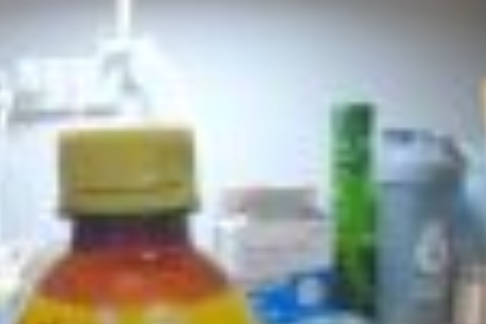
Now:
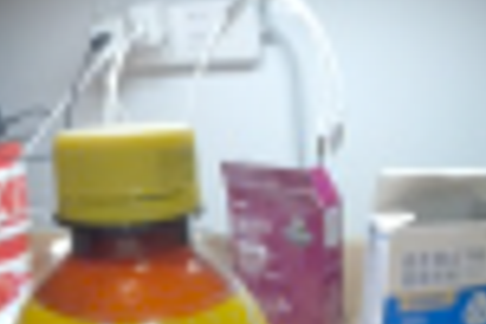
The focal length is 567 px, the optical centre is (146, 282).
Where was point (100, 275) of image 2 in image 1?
moved
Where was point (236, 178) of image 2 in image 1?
hidden
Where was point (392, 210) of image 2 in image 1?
[232, 215]
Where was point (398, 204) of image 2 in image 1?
[238, 210]
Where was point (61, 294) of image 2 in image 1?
moved
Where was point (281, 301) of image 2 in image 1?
hidden
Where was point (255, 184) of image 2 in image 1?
hidden
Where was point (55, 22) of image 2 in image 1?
out of view
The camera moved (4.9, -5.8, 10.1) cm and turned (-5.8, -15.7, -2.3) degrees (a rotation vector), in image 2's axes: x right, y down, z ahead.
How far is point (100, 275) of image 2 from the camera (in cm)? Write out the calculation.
Same point in image 1: it moved, so can't triangulate
Estimated depth ≈ 9.8 cm
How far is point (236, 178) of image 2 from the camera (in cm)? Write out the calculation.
Same point in image 1: hidden, so can't triangulate
Estimated depth ≈ 47.6 cm
